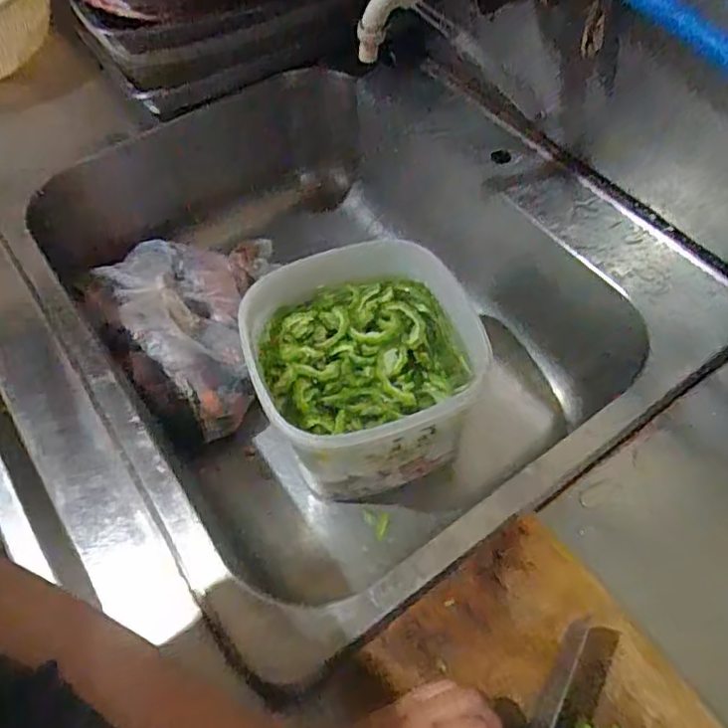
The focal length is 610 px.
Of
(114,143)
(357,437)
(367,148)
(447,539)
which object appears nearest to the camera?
(447,539)

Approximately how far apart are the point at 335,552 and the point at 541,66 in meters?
0.547

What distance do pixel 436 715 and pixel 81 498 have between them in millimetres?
323

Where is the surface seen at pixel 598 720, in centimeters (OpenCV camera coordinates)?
(14.6, 22.2, 38.2)

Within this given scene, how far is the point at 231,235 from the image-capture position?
0.863 m

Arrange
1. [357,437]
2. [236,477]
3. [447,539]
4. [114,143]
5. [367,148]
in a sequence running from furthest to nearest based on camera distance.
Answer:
1. [367,148]
2. [114,143]
3. [236,477]
4. [357,437]
5. [447,539]

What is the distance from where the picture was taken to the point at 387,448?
560 mm

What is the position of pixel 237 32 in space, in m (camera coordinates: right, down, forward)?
(-0.137, -0.359, 0.664)

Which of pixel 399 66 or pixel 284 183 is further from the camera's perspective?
pixel 284 183

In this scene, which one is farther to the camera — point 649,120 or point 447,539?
point 649,120

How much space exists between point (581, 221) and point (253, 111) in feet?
1.416

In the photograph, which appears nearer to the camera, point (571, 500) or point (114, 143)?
point (571, 500)

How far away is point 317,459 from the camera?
1.838 ft

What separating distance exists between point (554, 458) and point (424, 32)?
0.485m

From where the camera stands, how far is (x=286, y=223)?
2.877ft

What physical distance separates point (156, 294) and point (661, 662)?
1.876 ft

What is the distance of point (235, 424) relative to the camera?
2.241ft

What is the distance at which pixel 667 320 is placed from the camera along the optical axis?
561 mm

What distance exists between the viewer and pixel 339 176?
0.859m

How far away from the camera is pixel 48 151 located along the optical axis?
0.773m

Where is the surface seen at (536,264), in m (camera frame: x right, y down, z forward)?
(0.179, -0.104, 0.637)

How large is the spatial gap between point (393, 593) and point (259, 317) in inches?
12.81

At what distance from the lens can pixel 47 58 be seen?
2.373 feet
